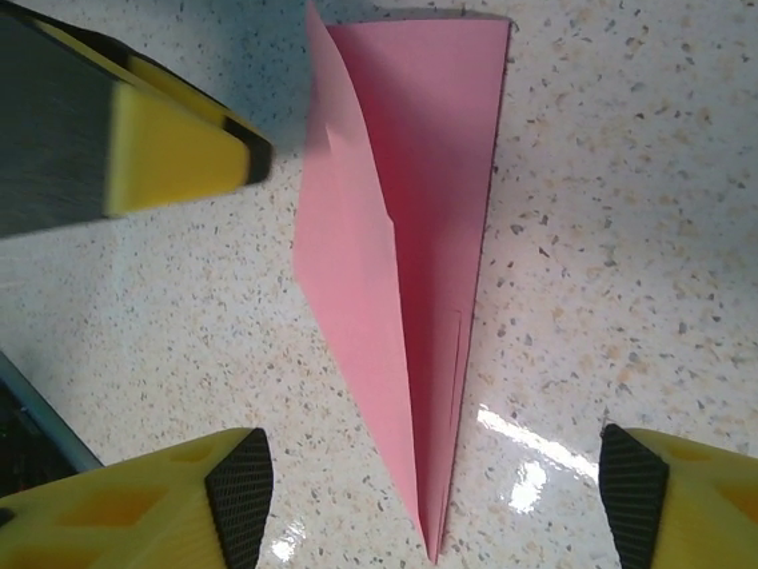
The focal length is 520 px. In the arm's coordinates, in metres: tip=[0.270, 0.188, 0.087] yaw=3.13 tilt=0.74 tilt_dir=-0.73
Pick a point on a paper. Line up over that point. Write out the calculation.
Paper: pixel (407, 91)
Going straight down, the gripper lands at: (585, 373)
Gap right in the picture ≈ -0.064 m
Gap up in the picture ≈ 0.097 m
Picture right, in the arm's axes = (cos(yaw), sin(yaw)) = (cos(3.13), sin(3.13)) = (-1.000, 0.012)
Picture up, in the arm's axes = (-sin(yaw), cos(yaw)) = (-0.012, -1.000)
Move = gap right × picture right + gap up × picture up = -0.064 × (-1.000, 0.012) + 0.097 × (-0.012, -1.000) = (0.063, -0.098) m
Goal = tip + move = (0.270, 0.188) + (0.063, -0.098) = (0.333, 0.090) m
Distance to move = √(0.063² + (-0.098)²) = 0.117 m
Lined up before moving (within 0.02 m)? 0.117 ≥ 0.02, so no
